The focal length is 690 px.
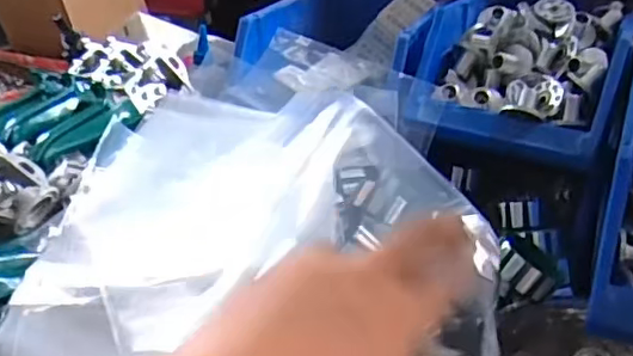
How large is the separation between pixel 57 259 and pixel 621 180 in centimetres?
44.8

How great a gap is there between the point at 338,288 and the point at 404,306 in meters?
0.030

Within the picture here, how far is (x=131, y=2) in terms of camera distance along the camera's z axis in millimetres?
974

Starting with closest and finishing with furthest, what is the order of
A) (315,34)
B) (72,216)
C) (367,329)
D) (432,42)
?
(367,329) → (72,216) → (432,42) → (315,34)

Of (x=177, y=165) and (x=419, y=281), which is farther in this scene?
(x=177, y=165)

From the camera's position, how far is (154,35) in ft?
3.004

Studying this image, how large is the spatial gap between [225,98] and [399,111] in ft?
0.634

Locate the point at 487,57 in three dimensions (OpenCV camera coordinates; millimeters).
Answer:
(180, -126, 724)

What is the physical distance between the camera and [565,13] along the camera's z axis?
29.88 inches

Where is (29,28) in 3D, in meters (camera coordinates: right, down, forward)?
(-0.388, -0.203, 0.954)

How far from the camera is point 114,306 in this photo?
48.6cm

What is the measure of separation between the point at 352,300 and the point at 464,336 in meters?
0.330

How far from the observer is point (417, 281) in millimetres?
282

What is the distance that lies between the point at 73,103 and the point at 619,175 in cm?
52.1

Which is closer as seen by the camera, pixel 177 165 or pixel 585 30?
pixel 177 165

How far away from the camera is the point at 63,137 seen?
2.198 feet

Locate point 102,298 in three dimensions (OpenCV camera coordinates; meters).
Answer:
(-0.149, 0.084, 0.491)

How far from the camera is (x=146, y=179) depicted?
630mm

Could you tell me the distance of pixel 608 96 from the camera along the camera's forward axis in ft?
2.098

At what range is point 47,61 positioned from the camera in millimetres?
974

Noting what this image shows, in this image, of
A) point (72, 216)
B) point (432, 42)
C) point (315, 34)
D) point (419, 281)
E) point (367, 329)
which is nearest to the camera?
point (367, 329)

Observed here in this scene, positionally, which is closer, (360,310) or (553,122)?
(360,310)

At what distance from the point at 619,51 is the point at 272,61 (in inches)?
14.80
